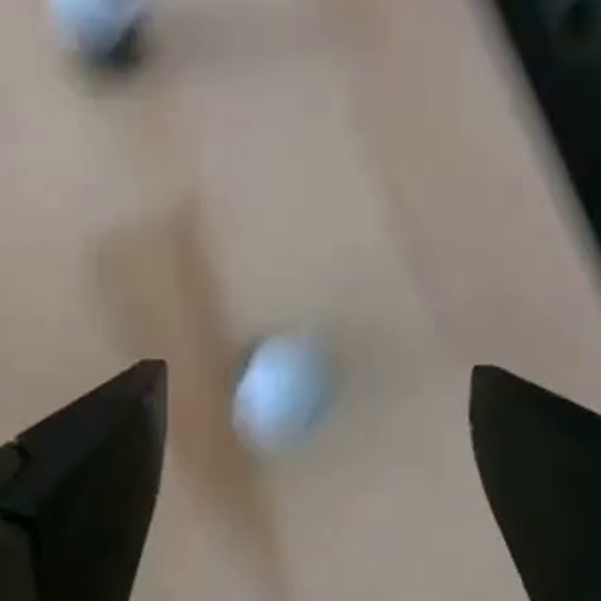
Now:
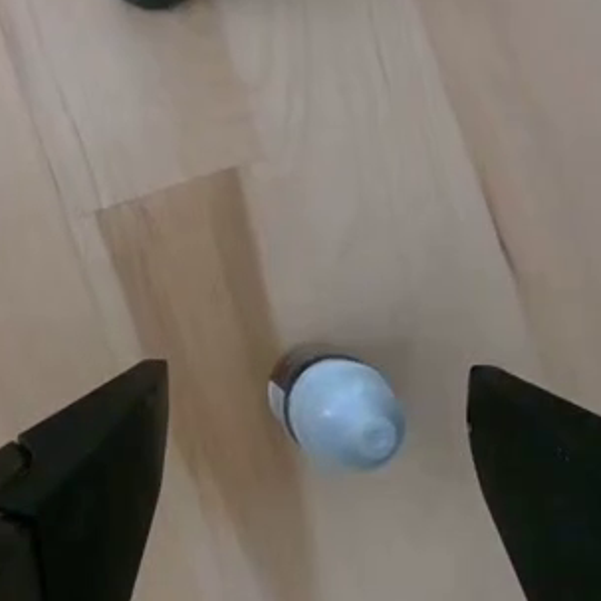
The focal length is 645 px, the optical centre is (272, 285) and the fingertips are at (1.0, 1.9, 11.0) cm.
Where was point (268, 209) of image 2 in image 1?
[218, 235]
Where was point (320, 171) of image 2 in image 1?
[257, 201]
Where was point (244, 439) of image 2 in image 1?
[210, 433]
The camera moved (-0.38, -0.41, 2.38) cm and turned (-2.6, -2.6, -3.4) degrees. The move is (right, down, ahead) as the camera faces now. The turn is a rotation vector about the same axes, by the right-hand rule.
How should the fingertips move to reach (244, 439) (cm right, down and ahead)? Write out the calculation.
Same point in image 1: (210, 433)
Lens distortion: small
Corrected for the turn = (210, 433) rotated by (2.6, 2.6, 3.4) degrees = (232, 399)
Parallax in y = 399 - 439 = -40 px
Pixels from centre = 399 - 285 = 114 px
Depth = (focal length · move down - pixels from centre · move ahead) / parallax = (645 · (-0.41) - 114 · 2.38) / (-40) = (-264.45 - 271.32) / (-40) = -535.77 / (-40) = 13.4 cm
Right of the camera = (x - centre x) · depth / focal length = (244 - 272) · 13.4 / 645 = -0.6 cm
Down from the camera = (y - centre y) · depth / focal length = (439 - 285) · 13.4 / 645 = 3.2 cm
Offset = (right, down, depth) - fingertips = (-0.6, 3.2, 13.4) - (1.0, 1.9, 11.0) = (-1.6, 1.3, 2.4) cm
Would the fingertips close on that exact spot? no
